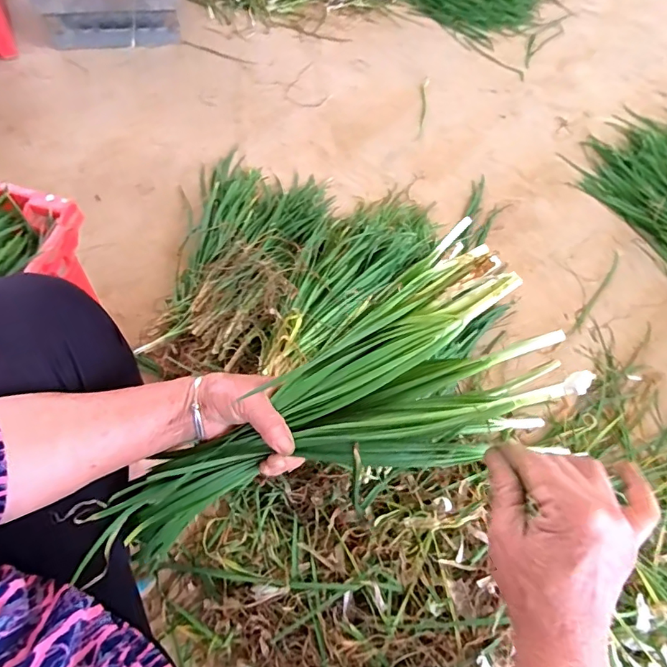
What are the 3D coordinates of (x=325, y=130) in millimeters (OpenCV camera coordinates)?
(-23, -588, 1371)

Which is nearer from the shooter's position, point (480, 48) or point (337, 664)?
point (337, 664)

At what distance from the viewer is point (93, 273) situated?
1044 mm

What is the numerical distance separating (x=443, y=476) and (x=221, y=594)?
0.39 m

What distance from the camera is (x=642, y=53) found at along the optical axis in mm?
1750

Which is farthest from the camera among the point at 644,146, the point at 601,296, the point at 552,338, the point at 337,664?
the point at 644,146

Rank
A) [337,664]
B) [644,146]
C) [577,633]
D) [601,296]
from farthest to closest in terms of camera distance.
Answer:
[644,146], [601,296], [337,664], [577,633]

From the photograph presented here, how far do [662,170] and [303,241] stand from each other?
1.04m

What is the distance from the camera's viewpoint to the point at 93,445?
0.38m

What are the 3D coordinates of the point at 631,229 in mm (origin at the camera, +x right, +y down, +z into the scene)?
(772, -270, 1224)

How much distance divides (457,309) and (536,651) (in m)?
0.23

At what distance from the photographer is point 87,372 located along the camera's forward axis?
47.5cm

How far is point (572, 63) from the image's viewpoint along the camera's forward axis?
1661mm

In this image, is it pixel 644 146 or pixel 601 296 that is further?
pixel 644 146

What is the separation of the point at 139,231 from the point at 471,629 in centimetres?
103.3

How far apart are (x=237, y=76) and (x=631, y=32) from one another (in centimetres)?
154.9

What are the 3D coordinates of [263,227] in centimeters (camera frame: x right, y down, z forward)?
(-16.1, -24.3, 108.6)

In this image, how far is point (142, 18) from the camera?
4.801 feet

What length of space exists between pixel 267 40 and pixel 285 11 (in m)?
0.17

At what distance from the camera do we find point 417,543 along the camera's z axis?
2.347 feet

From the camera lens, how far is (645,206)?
49.11 inches

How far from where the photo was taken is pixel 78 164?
124.4 cm

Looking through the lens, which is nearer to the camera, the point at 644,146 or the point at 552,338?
the point at 552,338
